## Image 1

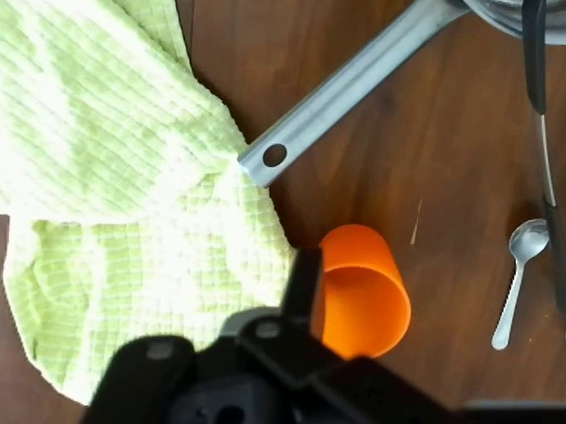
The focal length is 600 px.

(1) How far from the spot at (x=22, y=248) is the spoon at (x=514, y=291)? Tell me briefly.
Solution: About 376 millimeters, straight-line.
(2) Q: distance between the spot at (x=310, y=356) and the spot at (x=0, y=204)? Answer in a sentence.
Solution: It comes to 407 millimeters.
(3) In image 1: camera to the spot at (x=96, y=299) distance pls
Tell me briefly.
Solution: Approximately 491 millimeters.
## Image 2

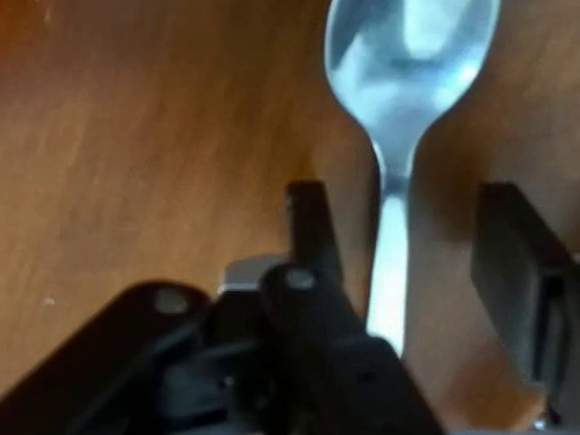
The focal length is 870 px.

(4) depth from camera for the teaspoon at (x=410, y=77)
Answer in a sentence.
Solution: It's about 159 millimeters away.
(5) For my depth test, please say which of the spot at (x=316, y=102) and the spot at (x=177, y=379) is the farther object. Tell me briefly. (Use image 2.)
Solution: Probably the spot at (x=316, y=102).
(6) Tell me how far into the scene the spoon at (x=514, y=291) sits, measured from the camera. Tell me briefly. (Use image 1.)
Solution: Depth: 467 millimeters.
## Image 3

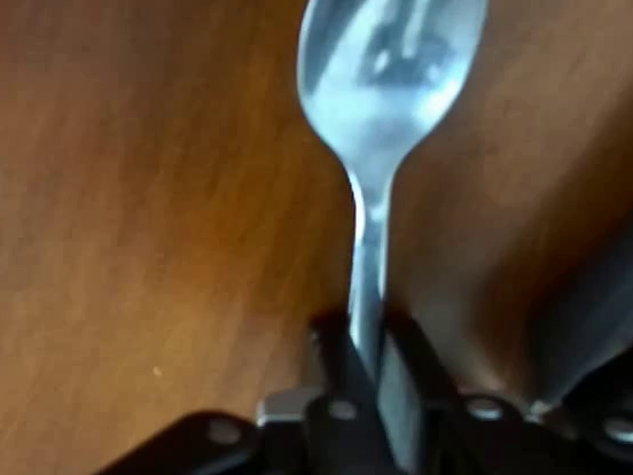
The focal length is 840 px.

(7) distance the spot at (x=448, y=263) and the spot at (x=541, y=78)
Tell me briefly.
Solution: Roughly 38 millimeters in a straight line.
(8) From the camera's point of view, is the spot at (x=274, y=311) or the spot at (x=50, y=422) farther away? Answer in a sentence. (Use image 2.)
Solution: The spot at (x=274, y=311) is the farther one.
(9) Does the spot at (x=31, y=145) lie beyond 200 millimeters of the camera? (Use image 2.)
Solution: no
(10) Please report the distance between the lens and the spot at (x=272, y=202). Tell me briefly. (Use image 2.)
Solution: Around 173 millimeters.
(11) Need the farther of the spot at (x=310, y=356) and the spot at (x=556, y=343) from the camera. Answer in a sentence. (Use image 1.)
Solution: It's the spot at (x=556, y=343).
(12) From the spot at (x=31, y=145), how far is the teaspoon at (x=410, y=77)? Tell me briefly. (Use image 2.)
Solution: Close to 72 millimeters.
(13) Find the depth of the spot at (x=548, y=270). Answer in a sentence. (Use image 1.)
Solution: It's about 460 millimeters away.
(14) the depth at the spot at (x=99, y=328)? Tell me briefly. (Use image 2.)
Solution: Around 114 millimeters.
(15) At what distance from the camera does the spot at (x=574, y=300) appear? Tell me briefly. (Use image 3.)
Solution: Somewhere near 161 millimeters.
